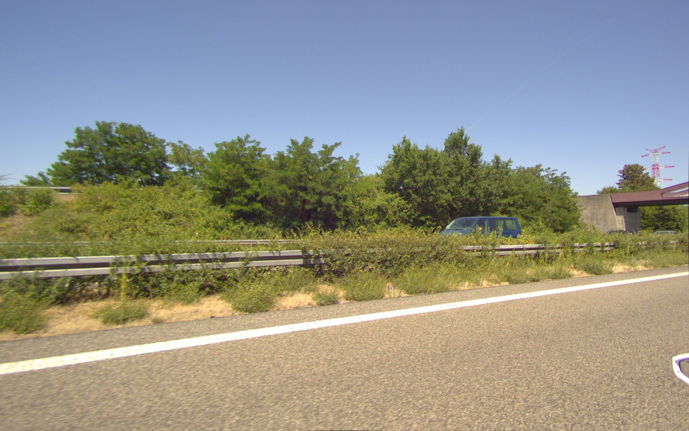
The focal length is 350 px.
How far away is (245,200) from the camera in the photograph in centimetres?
3178

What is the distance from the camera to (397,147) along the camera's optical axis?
42.2 meters

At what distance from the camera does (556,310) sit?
6.01m

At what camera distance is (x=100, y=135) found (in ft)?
127

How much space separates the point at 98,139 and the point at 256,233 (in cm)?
2431

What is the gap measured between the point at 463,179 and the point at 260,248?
130 feet

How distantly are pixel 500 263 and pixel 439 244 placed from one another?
7.91 ft

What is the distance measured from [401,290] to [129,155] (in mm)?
43819

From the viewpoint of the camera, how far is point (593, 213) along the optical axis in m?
60.8

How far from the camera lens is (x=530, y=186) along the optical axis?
48001 mm

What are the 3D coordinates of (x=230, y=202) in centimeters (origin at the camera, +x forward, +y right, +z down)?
(3105, -1025, -131)

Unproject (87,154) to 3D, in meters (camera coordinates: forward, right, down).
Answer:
(39.40, -28.95, -6.75)

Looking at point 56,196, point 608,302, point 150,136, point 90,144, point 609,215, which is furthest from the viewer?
point 609,215

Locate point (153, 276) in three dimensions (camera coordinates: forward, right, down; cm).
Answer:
(637, -349, 101)

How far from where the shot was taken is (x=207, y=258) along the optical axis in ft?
22.4

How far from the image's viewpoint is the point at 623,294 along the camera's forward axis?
7.41 metres

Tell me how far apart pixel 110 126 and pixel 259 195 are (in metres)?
21.9

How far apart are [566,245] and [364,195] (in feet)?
87.5

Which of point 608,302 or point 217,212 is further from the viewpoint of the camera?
point 217,212

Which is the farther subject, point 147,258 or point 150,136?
point 150,136

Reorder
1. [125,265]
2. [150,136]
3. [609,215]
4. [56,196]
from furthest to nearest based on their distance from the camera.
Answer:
[609,215], [150,136], [56,196], [125,265]

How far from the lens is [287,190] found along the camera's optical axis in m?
30.5

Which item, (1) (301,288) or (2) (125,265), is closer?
(2) (125,265)
